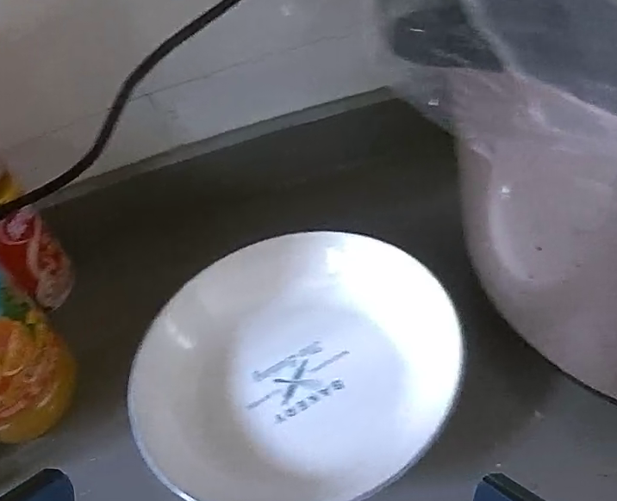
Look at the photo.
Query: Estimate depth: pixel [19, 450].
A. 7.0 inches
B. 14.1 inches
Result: B.
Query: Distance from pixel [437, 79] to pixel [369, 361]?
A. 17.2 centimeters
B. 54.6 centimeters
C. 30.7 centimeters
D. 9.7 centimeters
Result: A.
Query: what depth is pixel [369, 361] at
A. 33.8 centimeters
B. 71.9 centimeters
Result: A.
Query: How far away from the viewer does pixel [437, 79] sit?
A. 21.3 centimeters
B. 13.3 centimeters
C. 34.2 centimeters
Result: A.
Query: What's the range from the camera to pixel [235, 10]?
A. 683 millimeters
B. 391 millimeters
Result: B.
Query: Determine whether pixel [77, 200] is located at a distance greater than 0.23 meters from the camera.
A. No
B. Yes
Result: B.
